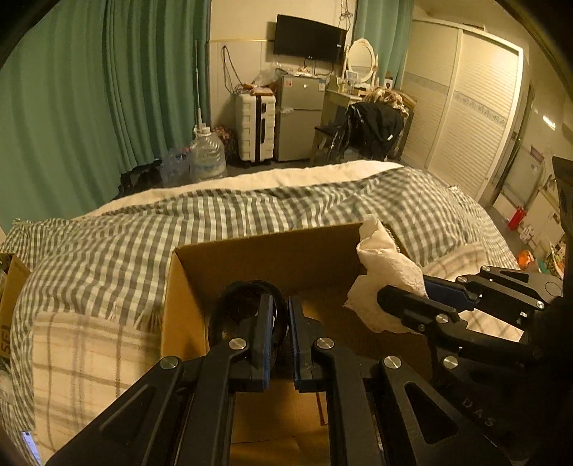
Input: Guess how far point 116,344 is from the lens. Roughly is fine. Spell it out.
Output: sixteen centimetres
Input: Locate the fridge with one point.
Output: 297,115
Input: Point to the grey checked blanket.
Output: 107,258
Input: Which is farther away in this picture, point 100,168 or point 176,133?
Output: point 176,133
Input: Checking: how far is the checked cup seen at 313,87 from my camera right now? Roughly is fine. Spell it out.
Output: not visible
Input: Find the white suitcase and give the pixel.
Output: 254,125
